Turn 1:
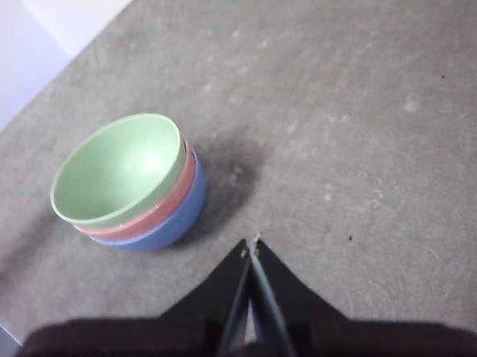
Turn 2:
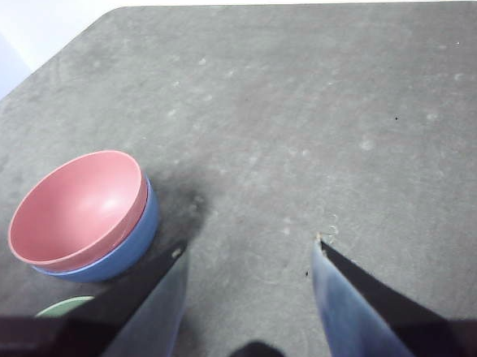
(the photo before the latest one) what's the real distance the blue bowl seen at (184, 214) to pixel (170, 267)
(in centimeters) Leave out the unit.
7.3
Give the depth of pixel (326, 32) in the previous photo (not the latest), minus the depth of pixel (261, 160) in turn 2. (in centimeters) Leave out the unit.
8.7
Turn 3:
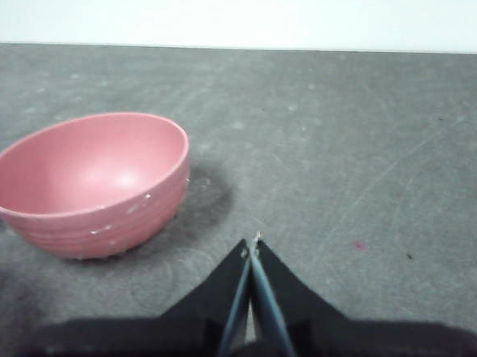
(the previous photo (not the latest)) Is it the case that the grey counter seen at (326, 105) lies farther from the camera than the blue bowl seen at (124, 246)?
Yes.
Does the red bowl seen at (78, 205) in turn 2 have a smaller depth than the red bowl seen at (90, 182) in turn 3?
No.
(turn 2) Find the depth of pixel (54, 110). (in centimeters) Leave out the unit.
71.3
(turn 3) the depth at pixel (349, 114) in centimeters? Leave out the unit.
47.9
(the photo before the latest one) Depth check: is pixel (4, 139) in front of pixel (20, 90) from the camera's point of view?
Yes.
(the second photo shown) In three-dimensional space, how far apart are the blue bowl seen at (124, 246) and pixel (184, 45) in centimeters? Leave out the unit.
50.1
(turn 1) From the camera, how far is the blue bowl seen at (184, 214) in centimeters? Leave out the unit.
39.6
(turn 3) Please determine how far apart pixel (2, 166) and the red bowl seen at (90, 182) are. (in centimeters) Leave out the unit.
7.3
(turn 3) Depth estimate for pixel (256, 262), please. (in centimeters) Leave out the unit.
10.8
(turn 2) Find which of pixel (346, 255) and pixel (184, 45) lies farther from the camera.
pixel (184, 45)
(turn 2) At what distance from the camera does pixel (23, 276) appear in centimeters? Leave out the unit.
47.0
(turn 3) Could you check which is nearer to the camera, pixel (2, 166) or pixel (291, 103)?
pixel (2, 166)
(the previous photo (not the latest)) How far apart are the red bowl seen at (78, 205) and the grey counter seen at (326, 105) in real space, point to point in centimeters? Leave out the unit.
35.3
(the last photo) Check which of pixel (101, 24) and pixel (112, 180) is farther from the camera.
pixel (101, 24)
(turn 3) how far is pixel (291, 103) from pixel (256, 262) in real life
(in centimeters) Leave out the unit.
44.0
